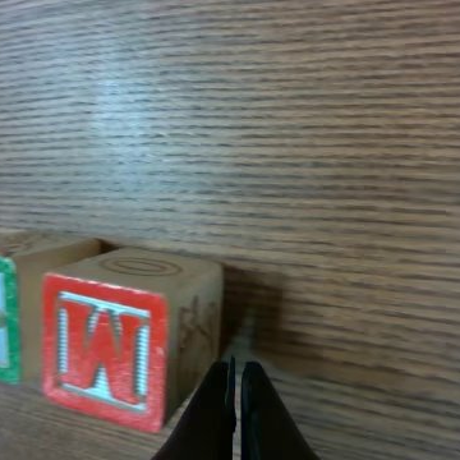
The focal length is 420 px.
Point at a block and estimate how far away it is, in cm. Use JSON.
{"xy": [132, 300], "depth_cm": 8.0}
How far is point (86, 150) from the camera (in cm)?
11.5
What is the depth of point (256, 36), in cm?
9.5
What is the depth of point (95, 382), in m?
0.085
